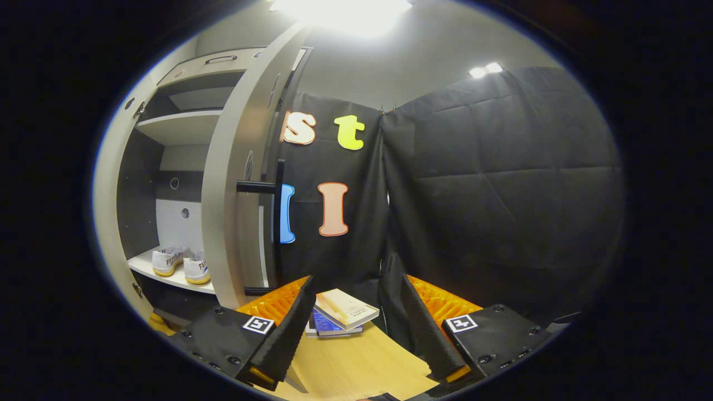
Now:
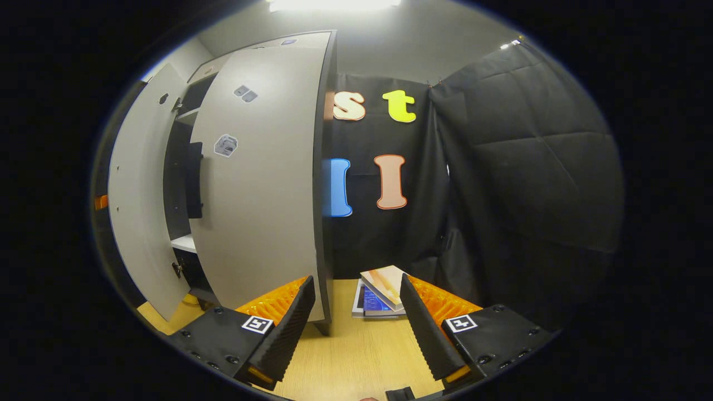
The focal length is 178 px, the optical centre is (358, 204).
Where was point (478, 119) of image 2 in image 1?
[424, 152]
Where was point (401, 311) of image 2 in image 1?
[352, 329]
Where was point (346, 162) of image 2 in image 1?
[291, 189]
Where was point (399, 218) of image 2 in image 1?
[340, 244]
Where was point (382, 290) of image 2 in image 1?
[331, 312]
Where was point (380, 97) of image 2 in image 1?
[332, 121]
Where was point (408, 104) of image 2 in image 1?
[357, 131]
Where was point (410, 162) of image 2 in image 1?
[353, 191]
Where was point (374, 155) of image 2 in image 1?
[318, 182]
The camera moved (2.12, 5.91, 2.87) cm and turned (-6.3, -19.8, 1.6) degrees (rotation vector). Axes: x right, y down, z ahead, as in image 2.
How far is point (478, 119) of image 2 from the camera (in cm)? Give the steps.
Match in image 1: (424, 152)
Lens distortion: too large to triangulate
Depth ≈ 59.8 cm
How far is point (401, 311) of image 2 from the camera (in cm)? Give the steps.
Match in image 1: (352, 329)
Lens distortion: too large to triangulate
Depth ≈ 50.0 cm
